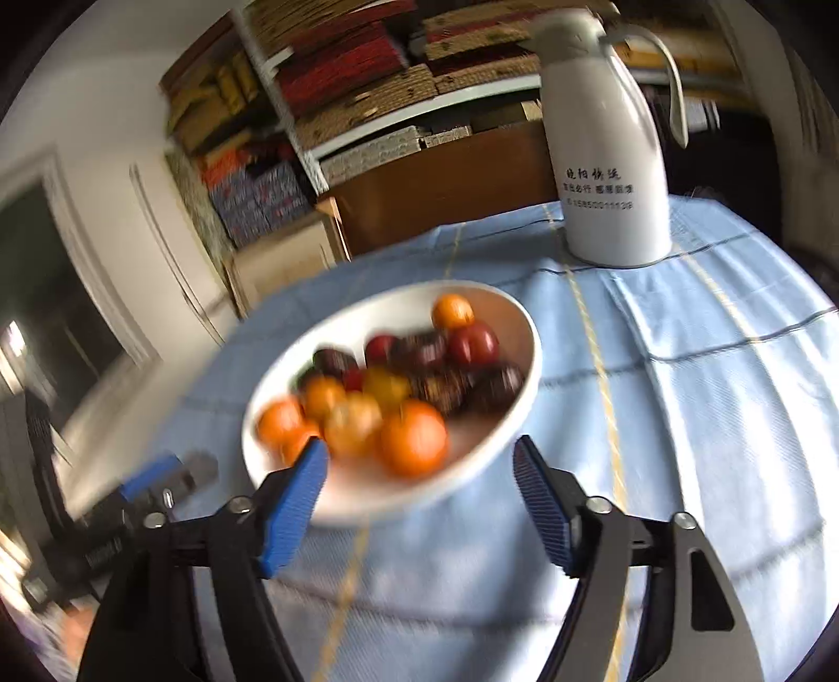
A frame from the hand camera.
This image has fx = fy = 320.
The dark fruit at x=473, y=344 has a width of 3.6 cm.
The orange at x=415, y=436 is approximately 4.0 cm in width.
From the lens, the bowl is about 19.9 cm away.
Comparing the orange at x=415, y=436 with the dark fruit at x=473, y=344, the object at greater depth is the dark fruit.
